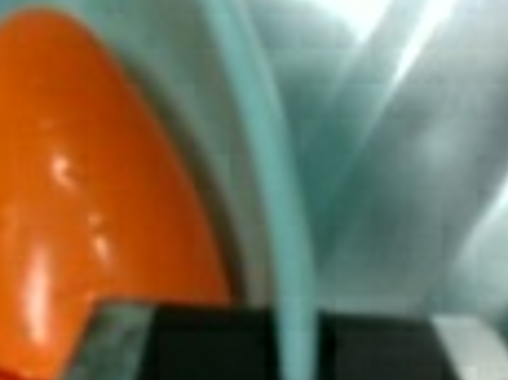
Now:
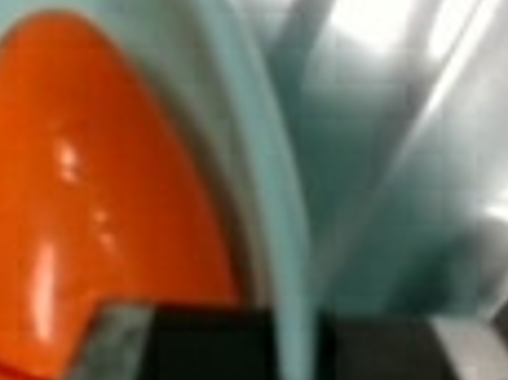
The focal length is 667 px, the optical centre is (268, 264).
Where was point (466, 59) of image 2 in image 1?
out of view
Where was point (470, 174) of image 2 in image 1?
out of view
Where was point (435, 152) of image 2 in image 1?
out of view
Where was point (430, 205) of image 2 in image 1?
out of view
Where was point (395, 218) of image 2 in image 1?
out of view
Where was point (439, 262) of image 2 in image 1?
out of view
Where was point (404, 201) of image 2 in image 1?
out of view
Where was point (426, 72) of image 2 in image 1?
out of view
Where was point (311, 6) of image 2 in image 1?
out of view
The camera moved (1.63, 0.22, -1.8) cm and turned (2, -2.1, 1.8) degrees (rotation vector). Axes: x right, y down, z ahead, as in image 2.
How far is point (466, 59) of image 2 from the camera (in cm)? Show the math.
In image 1: out of view, so can't triangulate
Depth ≈ 9.2 cm
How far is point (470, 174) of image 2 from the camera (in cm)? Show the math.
In image 1: out of view, so can't triangulate
Depth ≈ 9.3 cm
